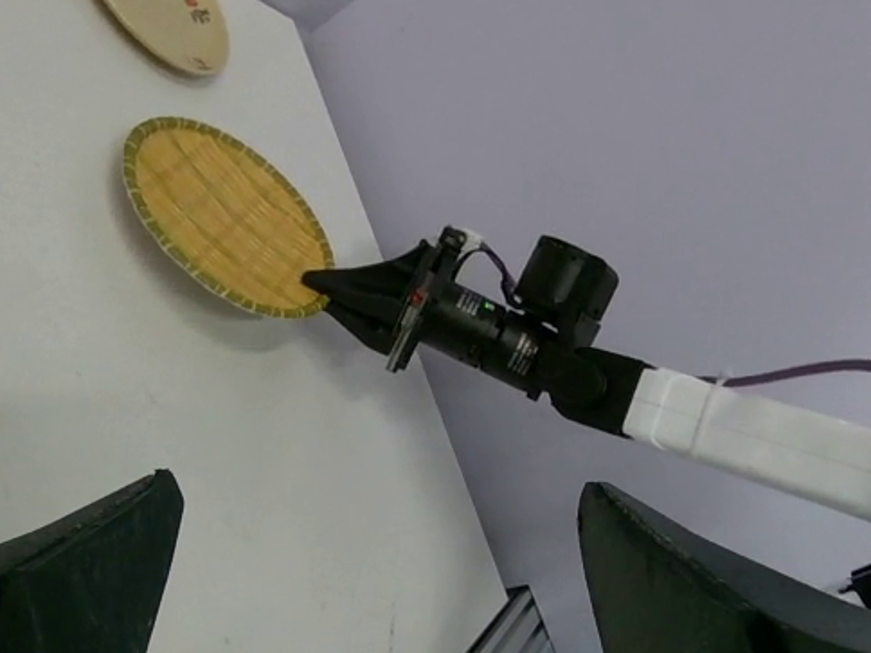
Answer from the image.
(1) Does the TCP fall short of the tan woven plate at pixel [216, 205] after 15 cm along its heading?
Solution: yes
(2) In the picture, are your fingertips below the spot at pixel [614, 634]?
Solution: no
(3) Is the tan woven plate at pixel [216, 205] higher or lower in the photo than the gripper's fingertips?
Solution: higher
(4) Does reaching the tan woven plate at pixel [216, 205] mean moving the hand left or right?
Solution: left
